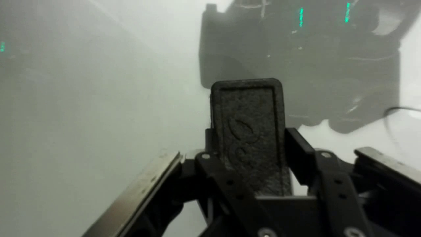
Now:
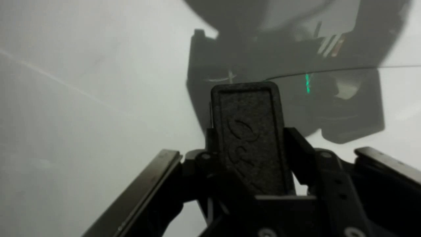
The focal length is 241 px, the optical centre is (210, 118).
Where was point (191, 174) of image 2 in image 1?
on the gripper
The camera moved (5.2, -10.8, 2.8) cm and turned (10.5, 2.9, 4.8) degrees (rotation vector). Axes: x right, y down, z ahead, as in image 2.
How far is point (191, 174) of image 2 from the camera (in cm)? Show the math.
In image 1: it moves with the camera, so can't triangulate
Depth by eye: about 11.9 cm
